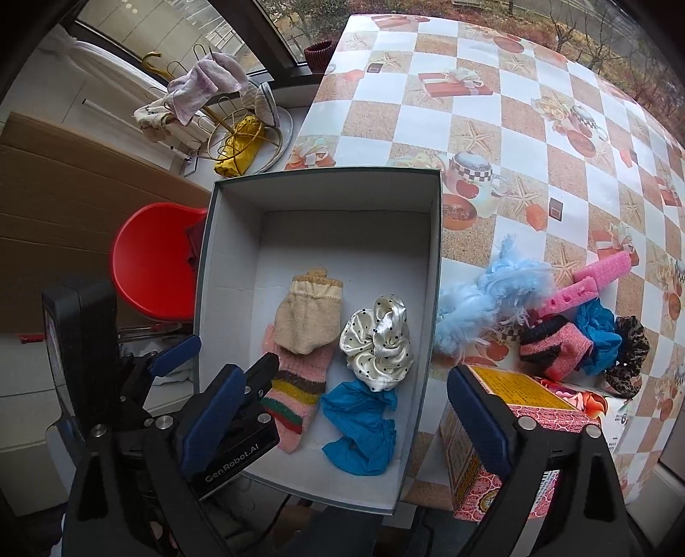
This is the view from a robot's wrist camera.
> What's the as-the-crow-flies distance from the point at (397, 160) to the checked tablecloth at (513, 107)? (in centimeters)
~19.1 centimeters
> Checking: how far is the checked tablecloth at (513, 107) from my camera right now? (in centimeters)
~23.0 centimeters
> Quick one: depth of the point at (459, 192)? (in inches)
~10.0 inches
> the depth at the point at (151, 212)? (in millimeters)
~505 millimeters
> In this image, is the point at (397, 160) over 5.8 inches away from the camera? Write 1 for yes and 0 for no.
1
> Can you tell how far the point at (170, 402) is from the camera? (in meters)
~0.788 meters
